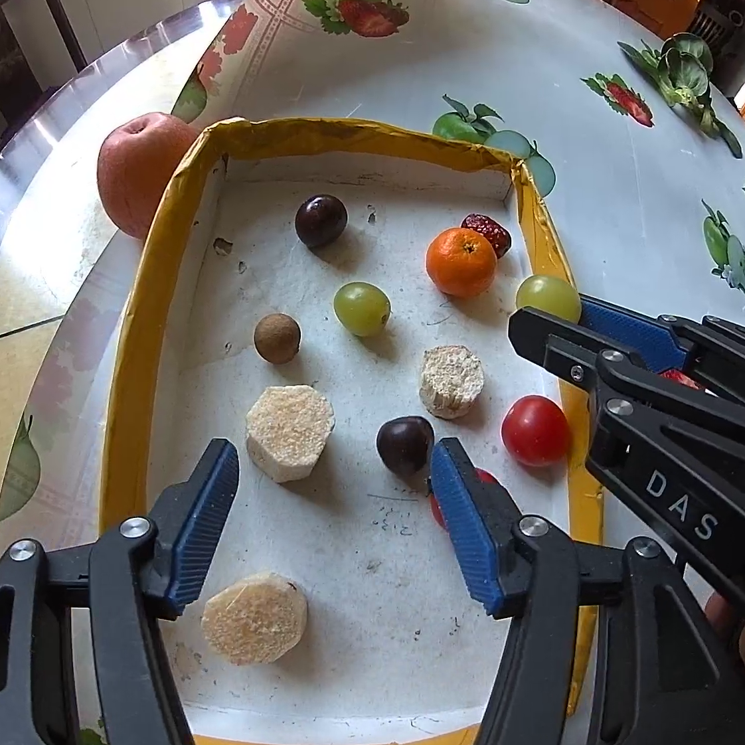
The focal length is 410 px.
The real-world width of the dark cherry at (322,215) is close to 2.7 cm.
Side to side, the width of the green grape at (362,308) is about 2.7 cm.
